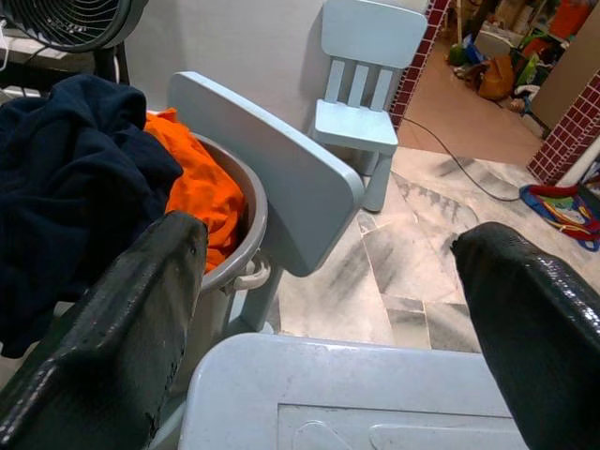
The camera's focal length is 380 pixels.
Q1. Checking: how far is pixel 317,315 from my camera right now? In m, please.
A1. Approximately 1.11 metres.

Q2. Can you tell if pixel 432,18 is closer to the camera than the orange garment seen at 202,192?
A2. No.

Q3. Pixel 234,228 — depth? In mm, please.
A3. Approximately 505 millimetres.

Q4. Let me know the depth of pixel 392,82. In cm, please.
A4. Approximately 150 centimetres.

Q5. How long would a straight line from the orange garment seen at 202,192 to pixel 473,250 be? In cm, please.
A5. Approximately 42 centimetres.

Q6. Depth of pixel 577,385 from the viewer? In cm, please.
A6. Approximately 6 centimetres.

